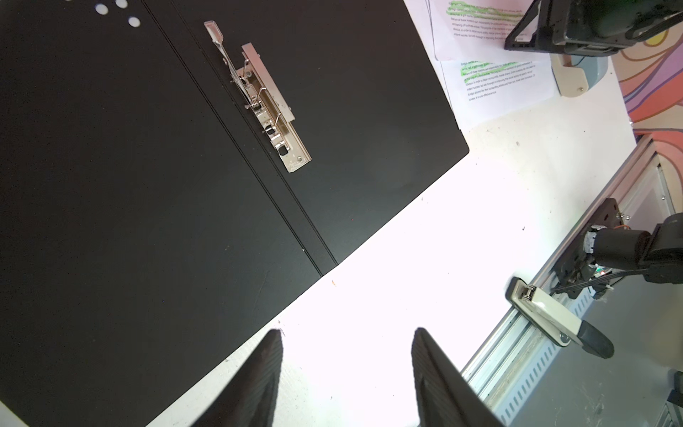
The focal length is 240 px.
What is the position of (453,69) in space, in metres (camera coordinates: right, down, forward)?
(0.148, -0.177, 0.322)

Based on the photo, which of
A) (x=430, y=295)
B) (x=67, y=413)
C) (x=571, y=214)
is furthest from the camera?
(x=571, y=214)

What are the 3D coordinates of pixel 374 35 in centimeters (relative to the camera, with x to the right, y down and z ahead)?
(3.6, -19.1, 28.0)

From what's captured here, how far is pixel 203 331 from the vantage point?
0.220m

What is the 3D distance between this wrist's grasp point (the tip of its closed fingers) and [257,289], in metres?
0.166

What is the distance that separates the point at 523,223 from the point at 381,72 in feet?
1.004

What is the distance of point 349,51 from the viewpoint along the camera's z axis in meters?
0.269

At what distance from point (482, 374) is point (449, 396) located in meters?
0.372

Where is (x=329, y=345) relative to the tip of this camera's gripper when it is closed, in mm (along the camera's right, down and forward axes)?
(-15, 88, 169)

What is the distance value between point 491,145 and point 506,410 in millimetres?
371

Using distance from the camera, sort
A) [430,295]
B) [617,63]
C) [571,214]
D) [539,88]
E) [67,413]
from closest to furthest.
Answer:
[67,413] < [430,295] < [539,88] < [571,214] < [617,63]

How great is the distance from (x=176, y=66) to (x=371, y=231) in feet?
0.788

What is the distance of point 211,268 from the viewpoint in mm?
221

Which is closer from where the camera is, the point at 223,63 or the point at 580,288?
the point at 223,63

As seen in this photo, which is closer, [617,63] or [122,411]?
[122,411]

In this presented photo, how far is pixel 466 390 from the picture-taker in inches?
2.56

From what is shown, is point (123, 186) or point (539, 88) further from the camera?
point (539, 88)

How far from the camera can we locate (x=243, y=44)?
23.0cm

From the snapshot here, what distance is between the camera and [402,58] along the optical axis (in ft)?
0.965

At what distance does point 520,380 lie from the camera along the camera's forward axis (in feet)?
1.206

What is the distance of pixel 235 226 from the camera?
228 mm

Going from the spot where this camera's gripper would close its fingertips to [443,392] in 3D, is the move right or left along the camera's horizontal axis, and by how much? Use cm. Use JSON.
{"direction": "right", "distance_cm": 2.9}

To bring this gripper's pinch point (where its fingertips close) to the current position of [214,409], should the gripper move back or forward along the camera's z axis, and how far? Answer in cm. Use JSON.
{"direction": "back", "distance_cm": 3.5}

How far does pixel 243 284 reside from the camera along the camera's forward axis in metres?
0.231

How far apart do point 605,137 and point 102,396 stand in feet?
2.574

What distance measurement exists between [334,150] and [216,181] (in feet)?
0.399

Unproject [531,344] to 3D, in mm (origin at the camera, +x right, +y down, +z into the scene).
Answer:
(294, 197, 375)
